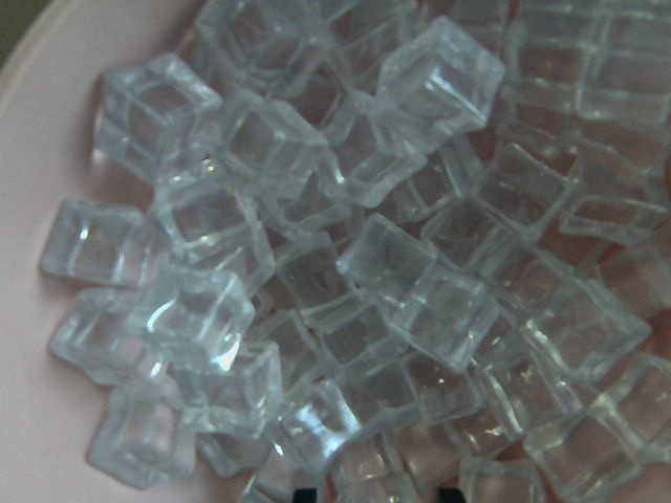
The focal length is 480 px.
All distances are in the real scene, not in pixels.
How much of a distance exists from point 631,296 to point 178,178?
134mm

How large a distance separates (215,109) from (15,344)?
7.3cm

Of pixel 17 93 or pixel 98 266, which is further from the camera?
pixel 98 266

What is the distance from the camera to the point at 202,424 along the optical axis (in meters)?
0.137

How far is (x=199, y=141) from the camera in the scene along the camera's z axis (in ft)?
0.415

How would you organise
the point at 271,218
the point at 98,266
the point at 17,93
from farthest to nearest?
the point at 271,218, the point at 98,266, the point at 17,93

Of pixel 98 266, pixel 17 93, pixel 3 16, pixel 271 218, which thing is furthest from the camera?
pixel 3 16

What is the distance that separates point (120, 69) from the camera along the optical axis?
0.111 m

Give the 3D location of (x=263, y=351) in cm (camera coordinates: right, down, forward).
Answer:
(-2.1, 2.9, 13.7)

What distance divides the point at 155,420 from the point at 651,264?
0.148 meters

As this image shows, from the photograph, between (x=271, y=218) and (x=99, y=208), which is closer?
(x=99, y=208)

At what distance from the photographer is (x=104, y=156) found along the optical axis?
122 millimetres

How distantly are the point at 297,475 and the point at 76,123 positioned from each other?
118mm

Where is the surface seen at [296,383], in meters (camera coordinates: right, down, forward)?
(-0.012, 0.041, 0.148)

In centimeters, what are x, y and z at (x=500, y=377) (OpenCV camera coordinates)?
(5.1, 4.0, 15.2)

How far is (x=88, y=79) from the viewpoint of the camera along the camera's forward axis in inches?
4.17

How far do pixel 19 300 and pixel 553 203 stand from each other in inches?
5.63

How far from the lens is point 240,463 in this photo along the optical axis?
150 millimetres

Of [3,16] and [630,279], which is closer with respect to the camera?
[630,279]

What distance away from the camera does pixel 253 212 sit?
13.6 cm

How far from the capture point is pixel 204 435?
149mm

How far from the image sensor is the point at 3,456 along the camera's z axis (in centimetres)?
10.5
